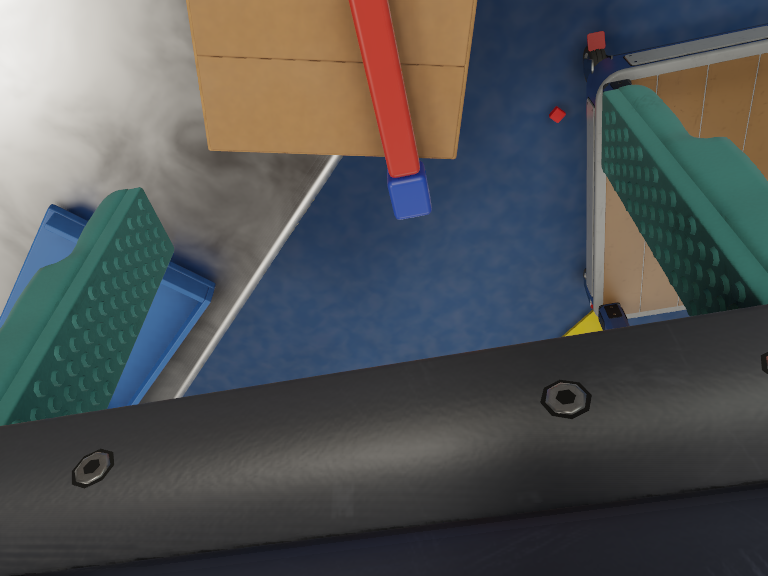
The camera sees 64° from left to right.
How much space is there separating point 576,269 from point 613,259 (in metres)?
0.223

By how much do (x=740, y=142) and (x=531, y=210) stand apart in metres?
0.446

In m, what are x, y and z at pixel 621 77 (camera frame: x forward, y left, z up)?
(1.087, -0.424, 0.375)

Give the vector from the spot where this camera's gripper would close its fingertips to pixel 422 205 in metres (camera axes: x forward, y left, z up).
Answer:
(0.166, -0.023, 0.015)

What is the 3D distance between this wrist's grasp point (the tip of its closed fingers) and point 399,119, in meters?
0.147

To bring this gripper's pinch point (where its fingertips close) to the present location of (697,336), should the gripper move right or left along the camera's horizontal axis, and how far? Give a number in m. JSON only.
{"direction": "right", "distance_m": 0.035}

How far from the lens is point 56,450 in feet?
0.227

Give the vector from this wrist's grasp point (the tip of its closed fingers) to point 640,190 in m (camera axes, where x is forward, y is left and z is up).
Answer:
(-0.030, -0.054, -0.008)

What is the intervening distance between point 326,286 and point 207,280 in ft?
3.634

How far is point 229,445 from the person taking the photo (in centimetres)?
6.4

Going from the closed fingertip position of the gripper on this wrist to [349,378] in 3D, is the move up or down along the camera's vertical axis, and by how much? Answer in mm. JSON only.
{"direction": "down", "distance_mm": 38}

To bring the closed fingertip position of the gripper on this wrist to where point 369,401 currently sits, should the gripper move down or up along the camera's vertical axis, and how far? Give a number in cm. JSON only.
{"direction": "down", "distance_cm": 4.0}

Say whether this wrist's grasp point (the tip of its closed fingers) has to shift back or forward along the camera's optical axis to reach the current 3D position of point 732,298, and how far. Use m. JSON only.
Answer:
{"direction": "back", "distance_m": 0.061}

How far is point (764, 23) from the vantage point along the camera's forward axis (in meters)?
1.185

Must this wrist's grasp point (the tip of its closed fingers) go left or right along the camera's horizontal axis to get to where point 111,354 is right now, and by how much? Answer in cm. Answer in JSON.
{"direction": "left", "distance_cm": 5.3}

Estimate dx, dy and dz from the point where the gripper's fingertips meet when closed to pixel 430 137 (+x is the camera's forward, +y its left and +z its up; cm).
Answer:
(16.1, -2.7, 4.9)

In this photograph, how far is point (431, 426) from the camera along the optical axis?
0.199ft

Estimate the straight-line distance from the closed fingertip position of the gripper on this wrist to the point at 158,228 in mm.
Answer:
55

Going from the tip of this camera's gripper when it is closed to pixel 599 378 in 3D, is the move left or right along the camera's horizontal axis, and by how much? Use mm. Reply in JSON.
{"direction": "right", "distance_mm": 25}

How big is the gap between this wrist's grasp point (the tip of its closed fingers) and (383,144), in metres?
0.153
